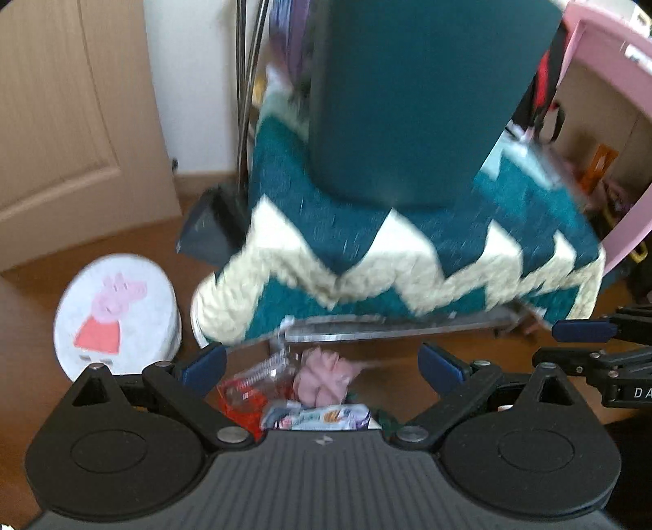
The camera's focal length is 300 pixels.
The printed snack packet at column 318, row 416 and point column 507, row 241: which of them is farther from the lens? The printed snack packet at column 318, row 416
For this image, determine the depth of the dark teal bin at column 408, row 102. 22.8 centimeters
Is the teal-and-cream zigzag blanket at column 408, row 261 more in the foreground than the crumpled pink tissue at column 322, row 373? Yes
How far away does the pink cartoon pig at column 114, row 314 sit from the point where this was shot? 45.6 centimeters
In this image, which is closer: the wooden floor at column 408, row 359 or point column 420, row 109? Point column 420, row 109
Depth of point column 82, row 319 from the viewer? 43.7 centimeters
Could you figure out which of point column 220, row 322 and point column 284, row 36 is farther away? Point column 284, row 36
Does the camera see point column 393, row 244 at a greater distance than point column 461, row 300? No
